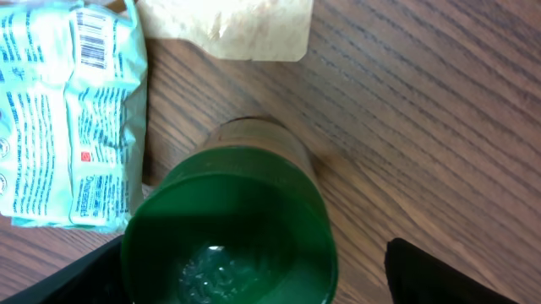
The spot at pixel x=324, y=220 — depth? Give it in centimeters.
7.6 centimeters
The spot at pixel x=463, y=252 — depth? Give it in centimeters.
17.1 centimeters
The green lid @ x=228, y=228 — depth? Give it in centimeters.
7.5 centimeters
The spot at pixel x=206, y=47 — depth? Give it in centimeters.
13.4 centimeters
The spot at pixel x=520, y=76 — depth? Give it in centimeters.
14.2 centimeters
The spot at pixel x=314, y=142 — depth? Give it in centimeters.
15.5 centimeters
